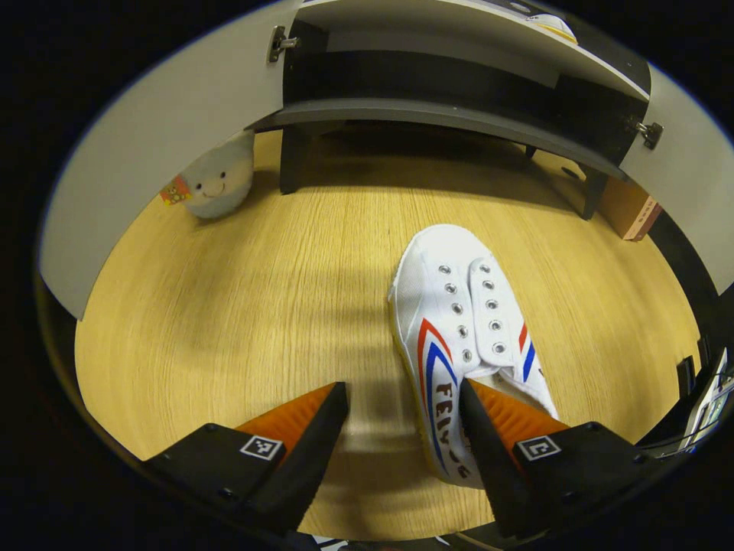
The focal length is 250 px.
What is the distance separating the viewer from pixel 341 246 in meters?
0.216

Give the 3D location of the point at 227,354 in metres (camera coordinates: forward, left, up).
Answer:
(0.157, 0.109, -0.067)

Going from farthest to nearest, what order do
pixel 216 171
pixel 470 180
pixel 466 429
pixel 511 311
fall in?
pixel 470 180 → pixel 216 171 → pixel 511 311 → pixel 466 429

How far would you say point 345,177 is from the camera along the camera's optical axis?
284mm

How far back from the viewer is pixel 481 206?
0.255m

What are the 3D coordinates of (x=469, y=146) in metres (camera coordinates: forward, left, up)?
(0.367, -0.180, 0.276)

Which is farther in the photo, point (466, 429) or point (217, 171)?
point (217, 171)

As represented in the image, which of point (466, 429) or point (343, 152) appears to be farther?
point (343, 152)

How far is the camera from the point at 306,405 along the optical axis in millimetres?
112

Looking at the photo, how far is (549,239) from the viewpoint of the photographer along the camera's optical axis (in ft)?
0.740

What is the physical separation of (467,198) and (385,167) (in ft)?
0.388

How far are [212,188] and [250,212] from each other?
59mm

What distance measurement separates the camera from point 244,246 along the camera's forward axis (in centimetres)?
21.7

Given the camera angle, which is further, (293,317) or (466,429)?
(293,317)

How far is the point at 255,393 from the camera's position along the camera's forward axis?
5.54 inches

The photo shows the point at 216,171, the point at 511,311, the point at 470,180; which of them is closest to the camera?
the point at 511,311

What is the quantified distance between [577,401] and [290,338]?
240mm

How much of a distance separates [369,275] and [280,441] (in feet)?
0.496

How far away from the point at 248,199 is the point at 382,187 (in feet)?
0.542

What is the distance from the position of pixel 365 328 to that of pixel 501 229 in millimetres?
187

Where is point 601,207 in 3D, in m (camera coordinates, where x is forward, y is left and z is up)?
(0.292, -0.448, 0.158)

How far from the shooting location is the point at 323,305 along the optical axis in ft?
0.596

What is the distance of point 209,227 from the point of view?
0.773 feet
